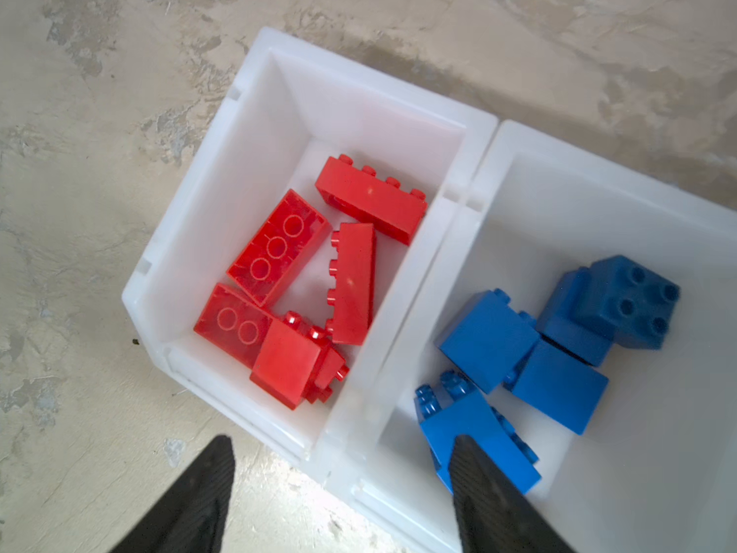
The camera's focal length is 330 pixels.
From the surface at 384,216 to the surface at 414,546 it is 6.1 inches.
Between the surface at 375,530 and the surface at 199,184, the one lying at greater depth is the surface at 375,530.
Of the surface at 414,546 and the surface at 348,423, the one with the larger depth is the surface at 414,546.
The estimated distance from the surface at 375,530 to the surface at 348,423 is 4.4 inches.
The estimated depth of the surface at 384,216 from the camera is 7.3 inches.
